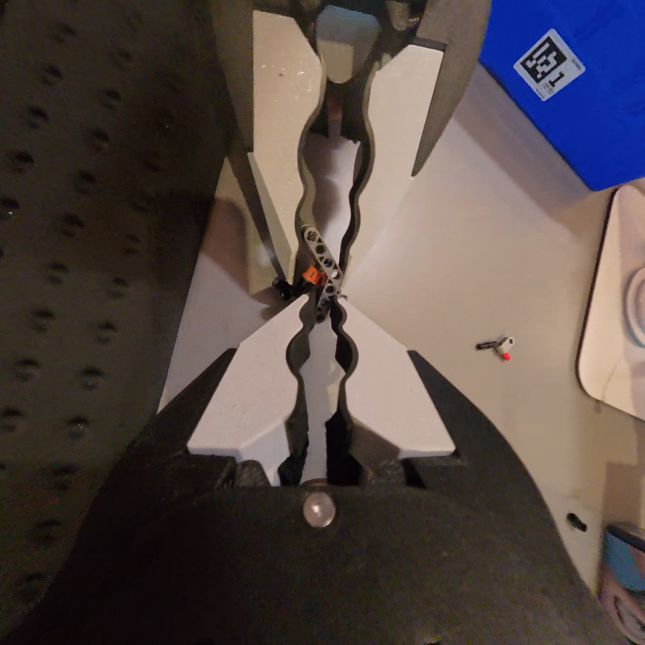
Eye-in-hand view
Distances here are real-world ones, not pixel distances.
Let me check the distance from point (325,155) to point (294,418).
~181 mm

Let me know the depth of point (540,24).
~191 mm

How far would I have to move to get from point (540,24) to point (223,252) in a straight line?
~273 mm

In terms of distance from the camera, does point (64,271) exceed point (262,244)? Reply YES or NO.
NO

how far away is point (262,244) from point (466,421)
~146 mm

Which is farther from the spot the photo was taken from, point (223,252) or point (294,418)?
point (223,252)

